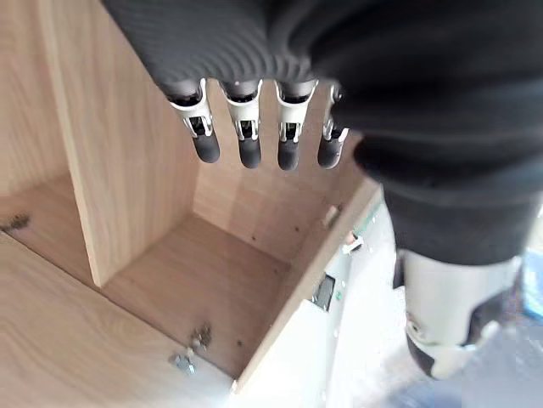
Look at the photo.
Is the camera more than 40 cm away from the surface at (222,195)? Yes.
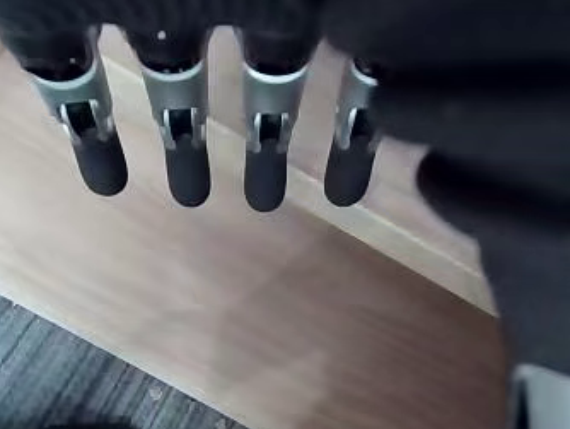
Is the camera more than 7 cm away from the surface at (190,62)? Yes.
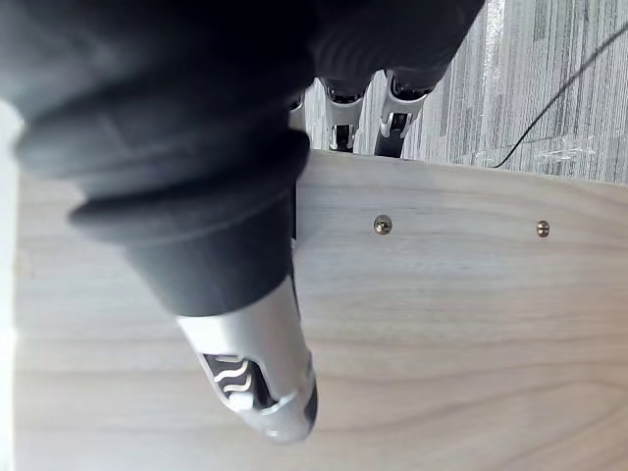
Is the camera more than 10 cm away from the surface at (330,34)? No.
